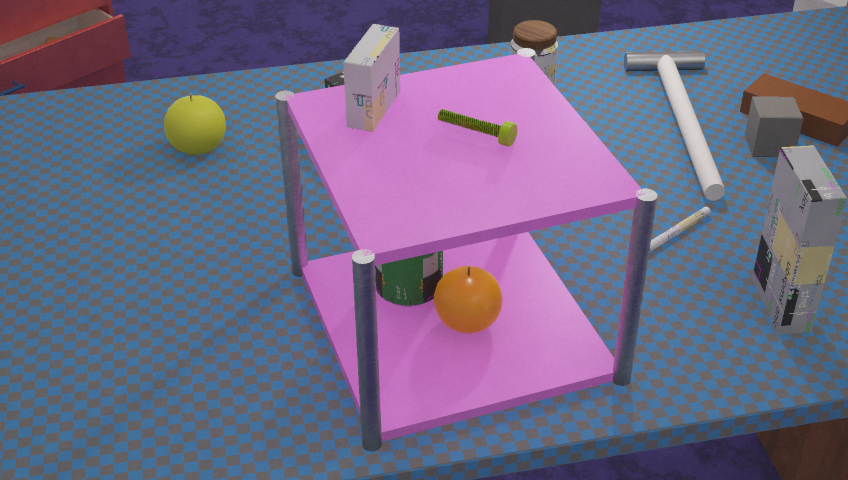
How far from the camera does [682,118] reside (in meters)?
1.540

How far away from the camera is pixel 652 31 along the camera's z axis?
1772mm

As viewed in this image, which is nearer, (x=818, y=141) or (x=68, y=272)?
(x=68, y=272)

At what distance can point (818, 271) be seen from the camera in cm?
119.3

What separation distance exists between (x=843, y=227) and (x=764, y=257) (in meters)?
0.176

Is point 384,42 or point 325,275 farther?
point 325,275

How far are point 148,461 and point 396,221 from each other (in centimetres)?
33.7

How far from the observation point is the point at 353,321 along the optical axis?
1245mm

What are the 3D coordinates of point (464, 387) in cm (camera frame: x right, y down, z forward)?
(4.0, 14.6, 116.8)

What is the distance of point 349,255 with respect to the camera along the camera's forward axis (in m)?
1.333

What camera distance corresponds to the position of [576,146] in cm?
111.4

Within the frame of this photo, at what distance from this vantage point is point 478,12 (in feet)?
12.621

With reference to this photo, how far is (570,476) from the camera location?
2.309 metres

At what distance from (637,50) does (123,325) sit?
86.8 centimetres

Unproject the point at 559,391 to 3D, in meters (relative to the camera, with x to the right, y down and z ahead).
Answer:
(0.135, 0.151, 1.173)

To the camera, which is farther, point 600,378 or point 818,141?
point 818,141

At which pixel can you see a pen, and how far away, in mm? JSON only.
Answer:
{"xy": [679, 228], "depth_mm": 1375}

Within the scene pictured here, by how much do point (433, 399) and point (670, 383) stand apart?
242 mm
